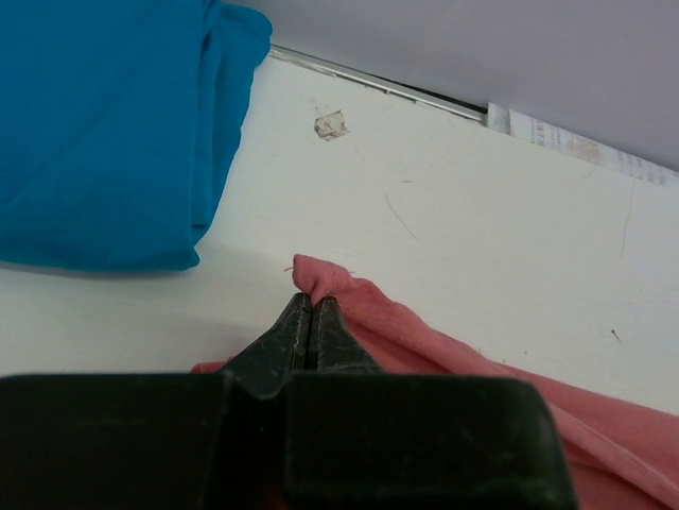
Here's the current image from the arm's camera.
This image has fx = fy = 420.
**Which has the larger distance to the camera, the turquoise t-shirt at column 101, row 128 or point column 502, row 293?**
point column 502, row 293

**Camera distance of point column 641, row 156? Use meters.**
0.442

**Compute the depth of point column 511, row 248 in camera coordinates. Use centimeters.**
31.7

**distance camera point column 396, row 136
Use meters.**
0.325

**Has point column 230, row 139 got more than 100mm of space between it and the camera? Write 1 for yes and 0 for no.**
1

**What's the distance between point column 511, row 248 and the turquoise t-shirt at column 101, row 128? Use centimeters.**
28.3

